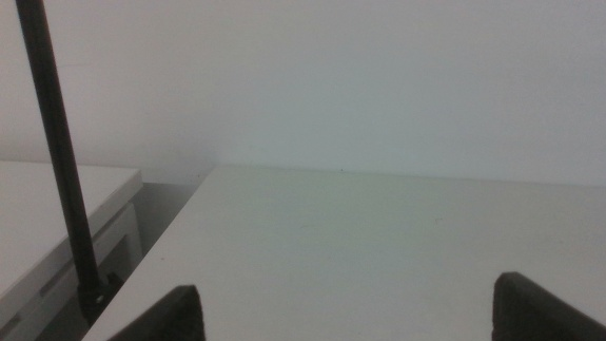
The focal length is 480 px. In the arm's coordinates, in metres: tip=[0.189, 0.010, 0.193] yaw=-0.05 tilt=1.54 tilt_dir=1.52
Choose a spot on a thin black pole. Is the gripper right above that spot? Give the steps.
Thin black pole: at (58, 158)
Spot straight below the gripper: below the picture
Offset right in the picture ≈ -0.255 m
Offset up in the picture ≈ 0.323 m
Picture right, in the arm's axes = (cos(yaw), sin(yaw)) = (cos(-0.05), sin(-0.05)) = (0.999, -0.050)
Picture up, in the arm's axes = (-sin(yaw), cos(yaw)) = (0.050, 0.999)
Move = offset right × picture right + offset up × picture up = -0.255 × (0.999, -0.050) + 0.323 × (0.050, 0.999) = (-0.239, 0.335) m
New position = tip + move = (0.189, 0.010) + (-0.239, 0.335) = (-0.050, 0.345) m
Length of the move = √((-0.239)² + 0.335²) = 0.412 m
Lined up (within 0.02 m)? 0.412 ≥ 0.02, so no
